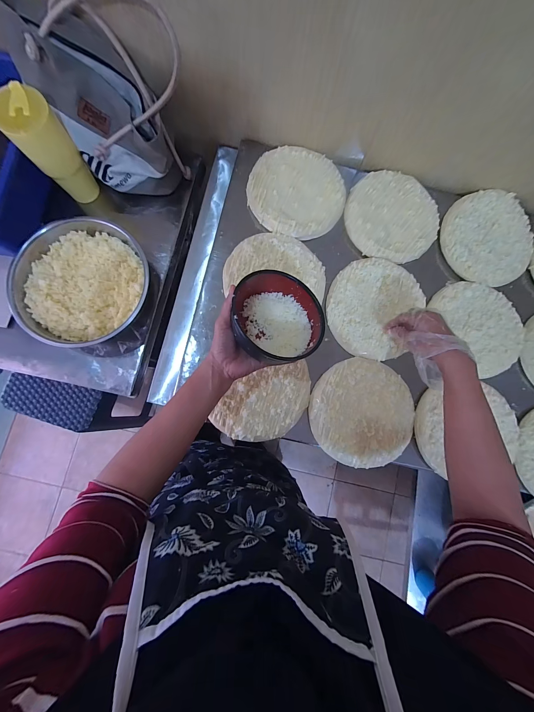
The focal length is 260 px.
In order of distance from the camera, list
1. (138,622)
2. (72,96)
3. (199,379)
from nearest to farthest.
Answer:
(138,622), (199,379), (72,96)

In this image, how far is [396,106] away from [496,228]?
332 millimetres

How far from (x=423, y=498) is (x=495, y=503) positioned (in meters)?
0.494

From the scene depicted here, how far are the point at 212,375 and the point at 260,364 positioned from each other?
0.076m

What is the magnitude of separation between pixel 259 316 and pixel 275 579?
12.91 inches

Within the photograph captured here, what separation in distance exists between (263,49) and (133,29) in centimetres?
22.2

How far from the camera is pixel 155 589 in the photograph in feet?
0.633

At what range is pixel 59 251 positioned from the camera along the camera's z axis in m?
0.546

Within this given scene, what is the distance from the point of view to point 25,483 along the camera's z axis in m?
1.195

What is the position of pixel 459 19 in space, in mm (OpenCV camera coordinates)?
(257, -451, 351)

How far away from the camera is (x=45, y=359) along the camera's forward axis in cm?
56.6

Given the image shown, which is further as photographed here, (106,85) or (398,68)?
(106,85)

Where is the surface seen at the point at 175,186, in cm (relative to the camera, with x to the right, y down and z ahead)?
(-21.8, -40.3, 62.3)

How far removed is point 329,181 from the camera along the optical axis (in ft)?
1.805

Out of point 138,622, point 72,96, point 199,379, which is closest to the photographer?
point 138,622

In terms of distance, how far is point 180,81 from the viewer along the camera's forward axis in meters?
0.492

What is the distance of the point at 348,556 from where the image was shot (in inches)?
9.70

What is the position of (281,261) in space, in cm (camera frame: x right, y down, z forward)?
(2.8, -18.7, 52.0)

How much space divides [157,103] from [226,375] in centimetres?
50.6

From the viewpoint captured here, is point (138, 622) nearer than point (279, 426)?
Yes

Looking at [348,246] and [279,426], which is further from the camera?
[348,246]

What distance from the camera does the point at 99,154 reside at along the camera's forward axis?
1.755 feet

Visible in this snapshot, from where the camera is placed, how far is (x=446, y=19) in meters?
0.354
